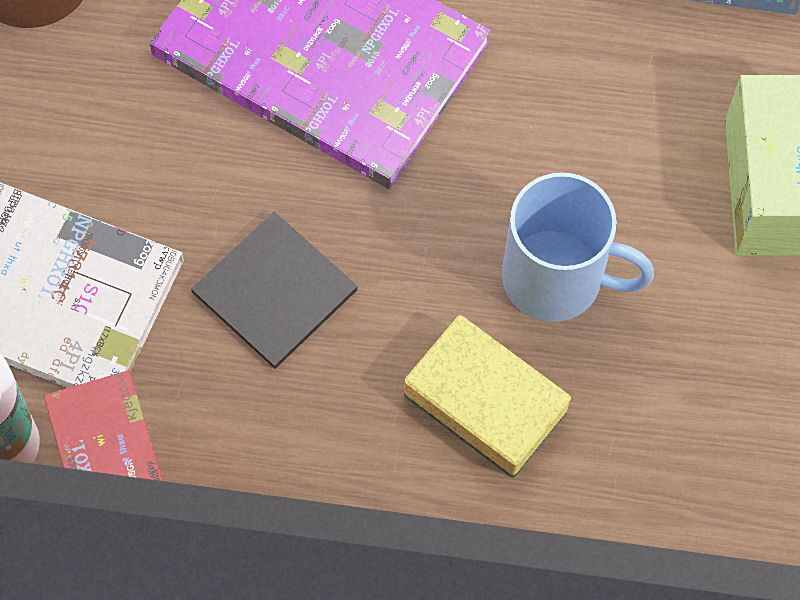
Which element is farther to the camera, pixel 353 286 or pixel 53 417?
pixel 353 286

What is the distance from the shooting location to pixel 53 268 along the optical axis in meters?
1.64

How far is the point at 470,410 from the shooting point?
62.43 inches

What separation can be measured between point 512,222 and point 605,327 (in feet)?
0.46

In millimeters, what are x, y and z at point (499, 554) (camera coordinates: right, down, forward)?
(53, 134, 1120)

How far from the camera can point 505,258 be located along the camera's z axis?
1.62 meters

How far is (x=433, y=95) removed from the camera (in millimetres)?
1697

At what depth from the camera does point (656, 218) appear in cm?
168.4

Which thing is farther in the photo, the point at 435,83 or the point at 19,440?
the point at 435,83

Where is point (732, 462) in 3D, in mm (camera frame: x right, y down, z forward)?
(252, 123, 1611)

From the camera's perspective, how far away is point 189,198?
168.4cm

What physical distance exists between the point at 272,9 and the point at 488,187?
230mm

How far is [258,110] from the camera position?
1703 millimetres

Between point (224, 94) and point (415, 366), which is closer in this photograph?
point (415, 366)

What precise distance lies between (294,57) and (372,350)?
25.2 cm

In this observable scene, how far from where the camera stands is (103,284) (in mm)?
1638

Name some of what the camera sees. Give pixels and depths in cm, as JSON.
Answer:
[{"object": "sponge", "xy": [486, 396], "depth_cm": 159.0}, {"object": "mug", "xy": [564, 237], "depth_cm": 167.3}]

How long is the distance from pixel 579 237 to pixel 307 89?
24.8cm
